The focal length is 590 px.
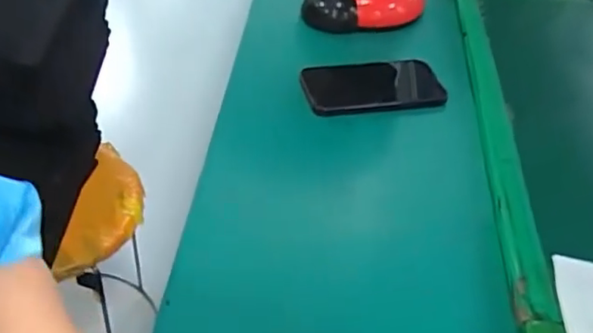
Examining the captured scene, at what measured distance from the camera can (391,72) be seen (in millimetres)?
681

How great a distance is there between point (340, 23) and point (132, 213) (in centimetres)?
42.0

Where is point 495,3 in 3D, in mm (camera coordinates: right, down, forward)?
(275, -226, 816)

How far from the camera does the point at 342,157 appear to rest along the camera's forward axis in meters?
0.749

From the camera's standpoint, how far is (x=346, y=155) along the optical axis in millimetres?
744

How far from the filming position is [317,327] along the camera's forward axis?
73.3 cm

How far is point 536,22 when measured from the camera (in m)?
0.859

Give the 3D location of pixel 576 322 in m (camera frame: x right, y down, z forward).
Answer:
(0.212, 0.118, 0.446)

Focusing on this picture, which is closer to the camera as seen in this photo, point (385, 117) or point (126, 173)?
point (385, 117)

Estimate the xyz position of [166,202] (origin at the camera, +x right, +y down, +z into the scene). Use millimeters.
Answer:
(-543, 150, 2459)

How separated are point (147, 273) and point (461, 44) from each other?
2.049 metres

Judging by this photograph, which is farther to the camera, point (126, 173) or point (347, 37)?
point (126, 173)

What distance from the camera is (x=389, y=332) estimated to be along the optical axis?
69.0 centimetres

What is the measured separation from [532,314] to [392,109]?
27.4cm

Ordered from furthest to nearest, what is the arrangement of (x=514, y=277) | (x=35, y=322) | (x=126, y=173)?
(x=126, y=173) > (x=514, y=277) > (x=35, y=322)

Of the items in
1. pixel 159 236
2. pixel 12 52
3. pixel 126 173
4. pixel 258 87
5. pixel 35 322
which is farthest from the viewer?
pixel 159 236

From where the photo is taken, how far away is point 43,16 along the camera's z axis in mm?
670

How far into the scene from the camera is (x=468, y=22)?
0.808 m

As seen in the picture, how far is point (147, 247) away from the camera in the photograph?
8.227 feet

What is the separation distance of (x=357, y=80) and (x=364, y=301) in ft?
0.871

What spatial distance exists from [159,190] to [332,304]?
1.802 meters

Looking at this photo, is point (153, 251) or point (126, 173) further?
point (153, 251)

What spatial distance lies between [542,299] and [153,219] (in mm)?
2148
